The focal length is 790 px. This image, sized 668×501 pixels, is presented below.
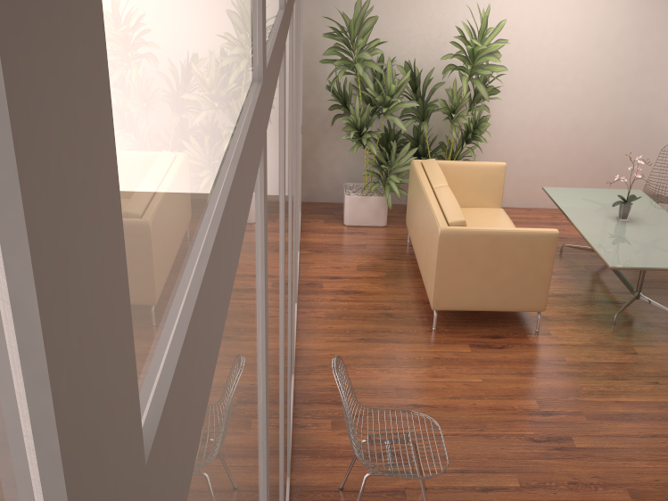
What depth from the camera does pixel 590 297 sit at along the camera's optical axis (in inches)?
253

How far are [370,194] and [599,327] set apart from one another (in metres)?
2.76

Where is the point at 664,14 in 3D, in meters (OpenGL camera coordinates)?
(3.23, 2.29, -7.77)

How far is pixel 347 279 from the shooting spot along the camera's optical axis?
6.60 m

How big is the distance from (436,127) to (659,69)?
229cm

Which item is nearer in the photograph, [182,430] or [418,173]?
[182,430]

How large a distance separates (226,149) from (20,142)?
565mm

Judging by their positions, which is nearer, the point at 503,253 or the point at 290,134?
the point at 290,134

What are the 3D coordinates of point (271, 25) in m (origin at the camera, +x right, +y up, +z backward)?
(-0.12, 0.44, -1.59)

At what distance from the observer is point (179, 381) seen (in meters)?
0.44

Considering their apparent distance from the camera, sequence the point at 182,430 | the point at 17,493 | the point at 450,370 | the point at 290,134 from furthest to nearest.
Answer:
the point at 450,370
the point at 290,134
the point at 182,430
the point at 17,493

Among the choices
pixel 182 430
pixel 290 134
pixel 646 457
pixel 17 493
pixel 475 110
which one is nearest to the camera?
pixel 17 493

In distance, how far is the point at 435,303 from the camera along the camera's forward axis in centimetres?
572

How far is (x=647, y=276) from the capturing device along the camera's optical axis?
270 inches

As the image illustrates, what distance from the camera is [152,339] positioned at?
40 cm

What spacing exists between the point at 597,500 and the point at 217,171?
3.95m

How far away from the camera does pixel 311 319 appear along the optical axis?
5901 mm

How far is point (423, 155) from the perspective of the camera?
7856 mm

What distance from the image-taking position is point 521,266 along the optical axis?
18.4 feet

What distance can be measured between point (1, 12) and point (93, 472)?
0.15m

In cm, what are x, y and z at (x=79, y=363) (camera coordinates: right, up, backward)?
(-8, -4, -25)

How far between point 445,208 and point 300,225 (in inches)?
76.1
